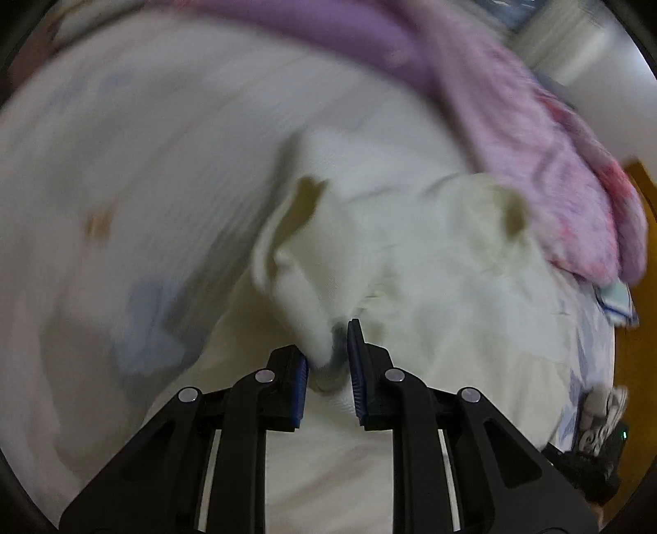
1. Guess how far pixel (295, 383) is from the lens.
7.5 cm
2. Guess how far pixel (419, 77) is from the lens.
34.5 cm
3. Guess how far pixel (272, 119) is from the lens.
23.2 cm
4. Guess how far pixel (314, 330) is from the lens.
9.7 cm
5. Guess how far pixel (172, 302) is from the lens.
14.7 cm
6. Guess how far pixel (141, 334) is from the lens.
13.1 cm
